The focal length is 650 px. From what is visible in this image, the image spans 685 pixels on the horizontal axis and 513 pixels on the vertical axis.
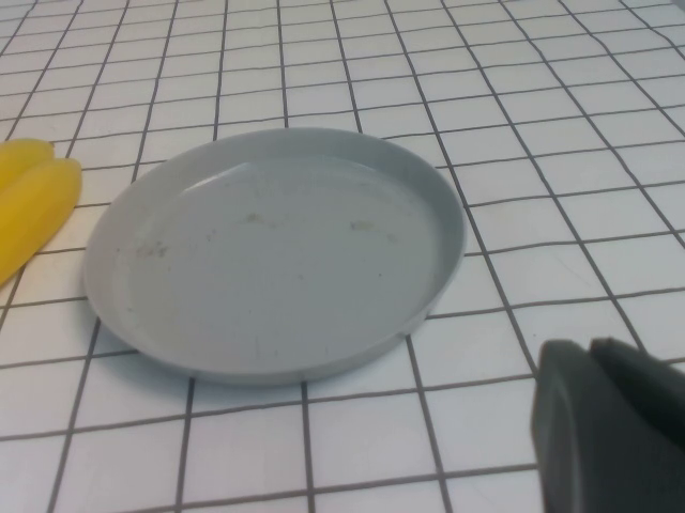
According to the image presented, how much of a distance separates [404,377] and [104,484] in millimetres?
126

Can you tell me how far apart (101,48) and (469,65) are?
0.32 meters

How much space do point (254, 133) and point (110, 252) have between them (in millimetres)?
120

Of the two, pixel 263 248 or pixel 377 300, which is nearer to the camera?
pixel 377 300

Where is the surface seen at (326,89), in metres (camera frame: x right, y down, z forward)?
(-0.010, -0.135, 0.483)

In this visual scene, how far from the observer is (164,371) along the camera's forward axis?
0.954 ft

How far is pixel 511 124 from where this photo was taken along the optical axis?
1.412 feet

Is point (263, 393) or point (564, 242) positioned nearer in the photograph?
point (263, 393)

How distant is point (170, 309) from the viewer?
0.31m

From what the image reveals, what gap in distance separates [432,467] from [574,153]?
237mm

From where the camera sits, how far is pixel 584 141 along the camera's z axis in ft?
1.34

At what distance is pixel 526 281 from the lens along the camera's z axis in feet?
1.04

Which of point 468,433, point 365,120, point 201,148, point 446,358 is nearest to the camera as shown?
point 468,433

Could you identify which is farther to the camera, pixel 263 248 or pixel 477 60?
pixel 477 60

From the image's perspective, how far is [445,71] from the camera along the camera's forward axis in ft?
1.62

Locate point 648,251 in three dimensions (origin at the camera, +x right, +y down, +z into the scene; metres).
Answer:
(0.154, -0.009, 0.327)

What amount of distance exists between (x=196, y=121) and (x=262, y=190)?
10.9cm

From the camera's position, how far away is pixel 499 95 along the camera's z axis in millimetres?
460

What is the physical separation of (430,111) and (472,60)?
85 mm

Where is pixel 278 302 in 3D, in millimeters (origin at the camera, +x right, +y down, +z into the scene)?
(-30, 16, 314)

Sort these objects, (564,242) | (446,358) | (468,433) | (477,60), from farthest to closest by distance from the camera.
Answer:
(477,60) > (564,242) > (446,358) > (468,433)

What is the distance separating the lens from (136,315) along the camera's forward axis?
311 mm

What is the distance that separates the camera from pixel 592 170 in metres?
0.38
